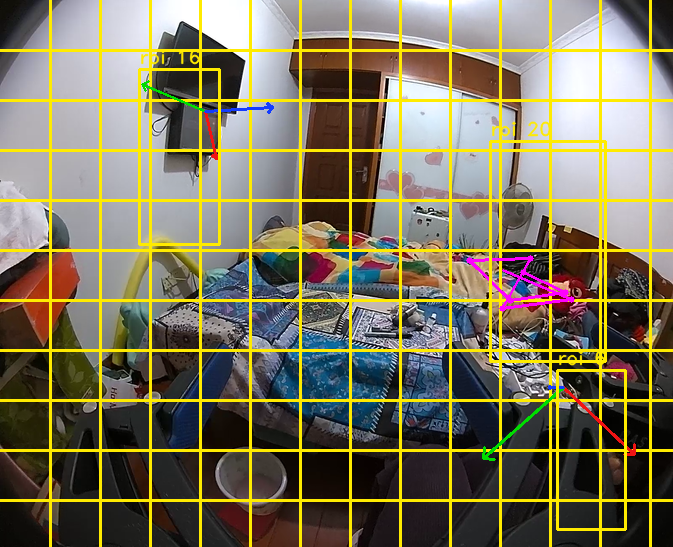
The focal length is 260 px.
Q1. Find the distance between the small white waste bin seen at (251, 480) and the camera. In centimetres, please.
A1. Roughly 56.1 cm from the viewpoint.

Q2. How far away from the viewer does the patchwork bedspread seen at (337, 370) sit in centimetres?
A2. The patchwork bedspread seen at (337, 370) sits about 56.0 cm away.

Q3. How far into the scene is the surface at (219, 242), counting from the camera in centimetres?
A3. Approximately 174.8 cm.

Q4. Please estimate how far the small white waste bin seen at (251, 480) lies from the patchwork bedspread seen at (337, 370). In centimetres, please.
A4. It's about 48.3 cm.

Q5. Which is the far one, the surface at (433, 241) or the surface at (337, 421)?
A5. The surface at (433, 241) is further.

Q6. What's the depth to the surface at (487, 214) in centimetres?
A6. That's 233.8 cm.

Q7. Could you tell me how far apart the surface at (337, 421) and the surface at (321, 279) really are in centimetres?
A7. 63.6 cm

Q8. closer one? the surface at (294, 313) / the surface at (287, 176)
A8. The surface at (294, 313), I think.

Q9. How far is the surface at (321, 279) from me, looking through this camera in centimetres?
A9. Looks like 105.6 cm.

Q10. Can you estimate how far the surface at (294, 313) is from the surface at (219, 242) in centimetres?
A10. Around 129.4 cm, point to point.

